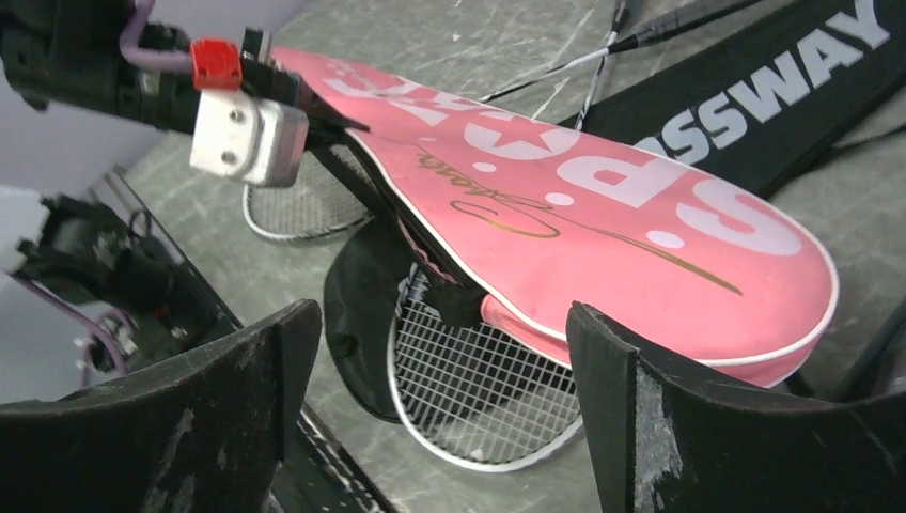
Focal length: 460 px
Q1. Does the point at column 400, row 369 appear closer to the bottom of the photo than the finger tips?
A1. yes

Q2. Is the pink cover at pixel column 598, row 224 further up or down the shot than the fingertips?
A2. up

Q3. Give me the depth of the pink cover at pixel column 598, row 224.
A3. 0.269m

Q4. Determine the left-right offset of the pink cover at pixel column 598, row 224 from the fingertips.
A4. 0.085m right

